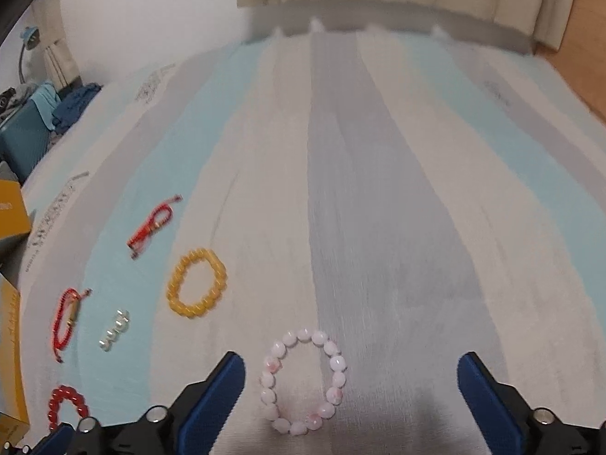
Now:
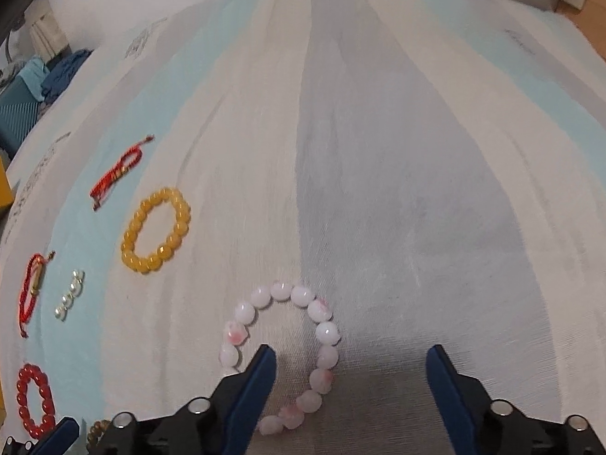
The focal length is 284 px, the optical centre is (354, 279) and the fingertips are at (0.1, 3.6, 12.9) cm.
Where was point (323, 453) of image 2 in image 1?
[337, 450]
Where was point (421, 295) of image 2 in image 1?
[404, 336]
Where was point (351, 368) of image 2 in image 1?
[355, 388]
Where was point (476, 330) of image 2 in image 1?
[446, 361]
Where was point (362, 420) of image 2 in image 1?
[363, 423]
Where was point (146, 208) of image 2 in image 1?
[185, 263]
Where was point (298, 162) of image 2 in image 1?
[311, 234]
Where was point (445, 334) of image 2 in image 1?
[421, 364]
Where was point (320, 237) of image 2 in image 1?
[330, 294]
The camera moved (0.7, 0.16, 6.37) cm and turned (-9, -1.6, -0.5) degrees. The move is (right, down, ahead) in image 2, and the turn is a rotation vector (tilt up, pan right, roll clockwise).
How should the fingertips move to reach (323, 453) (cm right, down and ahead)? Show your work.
Match in image 1: (337, 450)
Lens distortion: large, but it mostly cancels out here
Corrected for the turn = (337, 450) rotated by (9, 1.6, 0.5) degrees = (345, 394)
Disparity in y = 394 − 453 = -59 px
Pixels from centre = 394 − 279 = 115 px
Depth = (focal length × move down − pixels from centre × move ahead) / disparity = (284 × 0.16 − 115 × 6.37) / (-59) = (45.44 − 732.55) / (-59) = -687.11 / (-59) = 11.6 cm
Right of the camera ≈ -1.5 cm
Down from the camera ≈ 8.3 cm
From the fingertips = (right, down, depth) − fingertips = (-1.5, 8.3, 11.6) − (0.1, 3.6, 12.9) = (-1.6, 4.7, -1.3) cm
Is that point where the fingertips would close? no
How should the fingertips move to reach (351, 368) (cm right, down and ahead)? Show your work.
Match in image 1: (355, 388)
Lens distortion: too large to triangulate
Estimated depth ≈ 13.6 cm
Right of the camera = (x − centre x) × depth / focal length = (351 − 354) × 13.6 / 284 = -0.1 cm
Down from the camera = (y − centre y) × depth / focal length = (368 − 279) × 13.6 / 284 = 4.3 cm
From the fingertips = (right, down, depth) − fingertips = (-0.1, 4.3, 13.6) − (0.1, 3.6, 12.9) = (-0.2, 0.7, 0.7) cm
Is that point where the fingertips would close? yes
